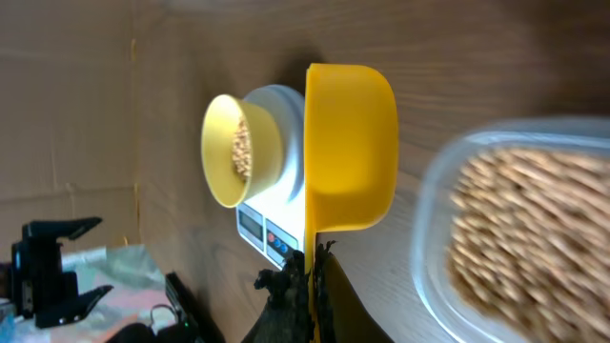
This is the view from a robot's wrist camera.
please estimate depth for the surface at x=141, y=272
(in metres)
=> 1.120 m
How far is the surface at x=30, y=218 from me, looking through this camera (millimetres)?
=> 879 mm
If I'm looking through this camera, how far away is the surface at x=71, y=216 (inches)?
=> 37.0 in
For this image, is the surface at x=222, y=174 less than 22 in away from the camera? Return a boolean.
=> true
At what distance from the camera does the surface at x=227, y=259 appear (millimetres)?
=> 535 mm
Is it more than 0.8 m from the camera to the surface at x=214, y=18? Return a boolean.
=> false
